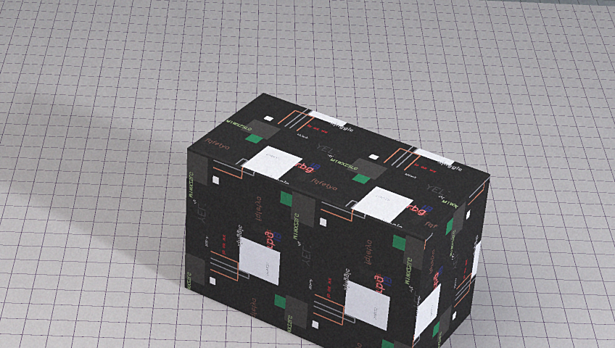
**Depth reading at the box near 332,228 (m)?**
0.693

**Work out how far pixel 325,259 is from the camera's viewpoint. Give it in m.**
0.704

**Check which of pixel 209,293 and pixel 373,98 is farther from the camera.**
pixel 373,98

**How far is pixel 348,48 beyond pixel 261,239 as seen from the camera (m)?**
0.267

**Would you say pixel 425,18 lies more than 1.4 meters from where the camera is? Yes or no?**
No.

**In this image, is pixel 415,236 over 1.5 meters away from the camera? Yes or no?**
No.

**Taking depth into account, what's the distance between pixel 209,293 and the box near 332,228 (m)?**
0.092

